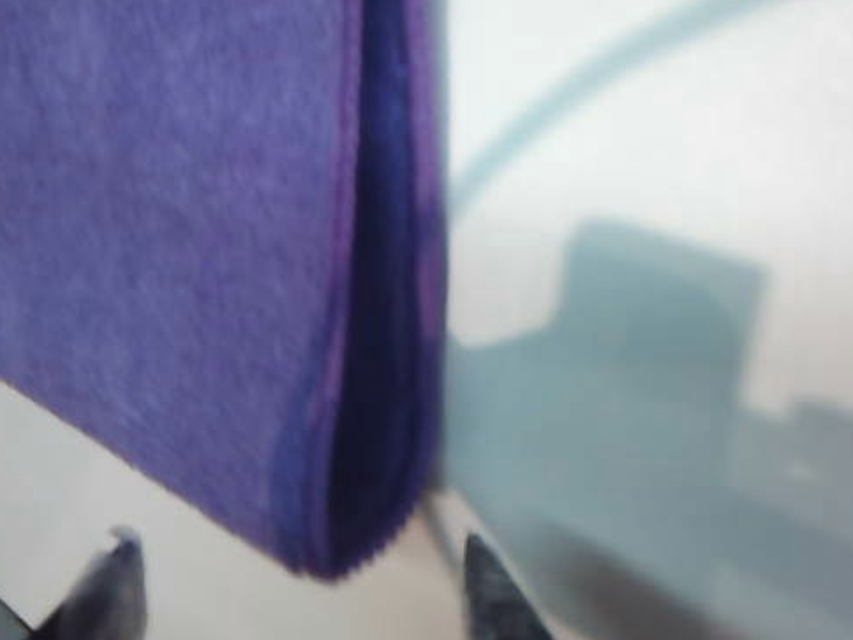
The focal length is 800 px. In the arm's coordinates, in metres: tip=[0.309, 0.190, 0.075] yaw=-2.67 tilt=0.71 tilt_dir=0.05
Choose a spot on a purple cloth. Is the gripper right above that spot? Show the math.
Purple cloth: pixel (122, 119)
Spot straight below the gripper: (492, 410)
Gap right in the picture ≈ -0.074 m
Gap up in the picture ≈ 0.040 m
Picture right, in the arm's axes = (cos(yaw), sin(yaw)) = (cos(-2.67), sin(-2.67)) = (-0.891, -0.454)
Picture up, in the arm's axes = (-sin(yaw), cos(yaw)) = (0.454, -0.891)
Move = gap right × picture right + gap up × picture up = -0.074 × (-0.891, -0.454) + 0.040 × (0.454, -0.891) = (0.084, -0.002) m
Goal = tip + move = (0.309, 0.190) + (0.084, -0.002) = (0.393, 0.188) m
Distance to move = √(0.084² + (-0.002)²) = 0.084 m
Lined up (within 0.02 m)? 0.084 ≥ 0.02, so no
